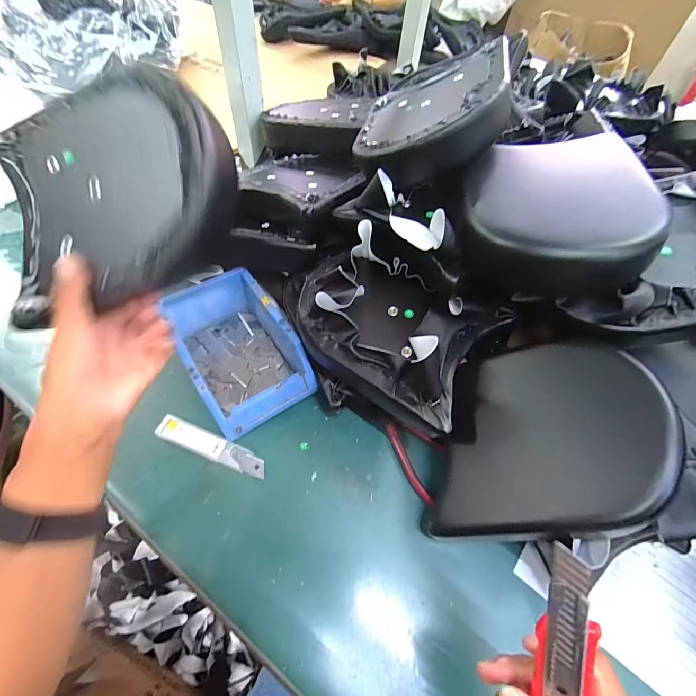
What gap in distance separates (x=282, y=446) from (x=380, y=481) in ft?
0.386

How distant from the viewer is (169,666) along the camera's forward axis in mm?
756

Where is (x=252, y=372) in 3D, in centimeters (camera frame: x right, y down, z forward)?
(-12.0, 3.0, 45.3)

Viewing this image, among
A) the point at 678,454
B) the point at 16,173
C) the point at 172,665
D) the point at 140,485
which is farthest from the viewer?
the point at 172,665

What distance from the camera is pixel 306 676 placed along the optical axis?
308mm

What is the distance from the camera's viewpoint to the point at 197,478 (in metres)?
0.388

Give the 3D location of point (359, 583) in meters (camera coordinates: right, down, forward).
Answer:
(0.012, 0.232, 0.354)

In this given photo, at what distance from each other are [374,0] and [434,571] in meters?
1.661

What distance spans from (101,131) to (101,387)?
198mm

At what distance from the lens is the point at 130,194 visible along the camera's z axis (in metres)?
0.272

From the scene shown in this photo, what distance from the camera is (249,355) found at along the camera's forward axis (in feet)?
1.535

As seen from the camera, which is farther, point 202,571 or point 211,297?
point 211,297

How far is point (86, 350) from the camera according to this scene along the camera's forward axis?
270 mm

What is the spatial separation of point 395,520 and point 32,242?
1.394 feet

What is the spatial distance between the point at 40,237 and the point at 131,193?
101 mm

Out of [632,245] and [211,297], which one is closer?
[632,245]

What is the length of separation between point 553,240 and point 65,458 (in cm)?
41.7

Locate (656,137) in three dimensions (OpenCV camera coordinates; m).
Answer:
(0.678, -0.462, 0.792)

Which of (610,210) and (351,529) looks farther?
(351,529)

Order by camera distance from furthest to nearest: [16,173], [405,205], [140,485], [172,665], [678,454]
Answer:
1. [172,665]
2. [405,205]
3. [140,485]
4. [16,173]
5. [678,454]

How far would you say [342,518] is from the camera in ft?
1.247

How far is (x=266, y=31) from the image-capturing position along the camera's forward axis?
1027 millimetres

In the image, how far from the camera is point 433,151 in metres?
0.384
